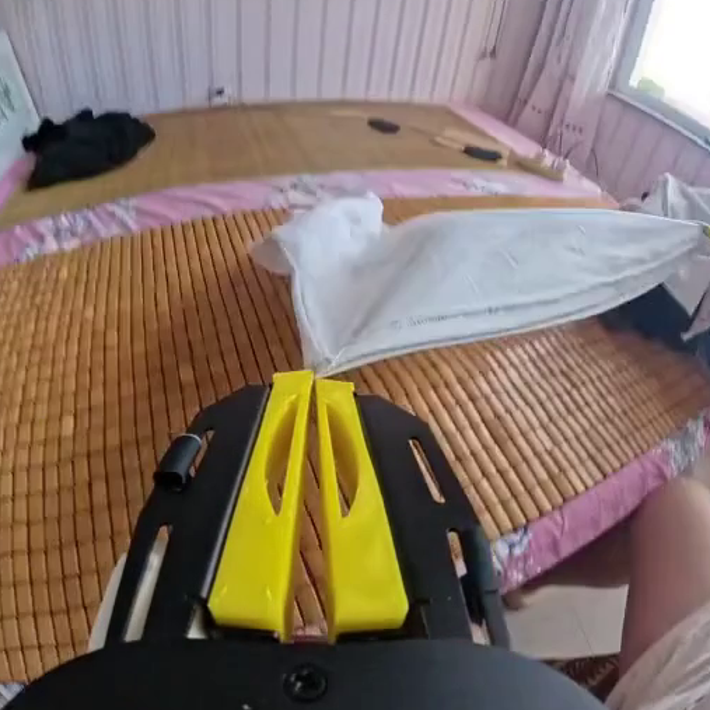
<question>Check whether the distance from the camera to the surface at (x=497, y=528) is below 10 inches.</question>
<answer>Nope</answer>
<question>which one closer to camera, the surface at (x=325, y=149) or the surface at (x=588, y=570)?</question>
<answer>The surface at (x=588, y=570)</answer>
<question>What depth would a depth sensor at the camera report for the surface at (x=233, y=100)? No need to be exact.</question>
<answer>64 inches</answer>
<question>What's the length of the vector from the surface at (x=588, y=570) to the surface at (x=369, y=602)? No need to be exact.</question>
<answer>34 inches</answer>
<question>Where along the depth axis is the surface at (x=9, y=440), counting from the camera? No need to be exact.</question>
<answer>17 inches</answer>
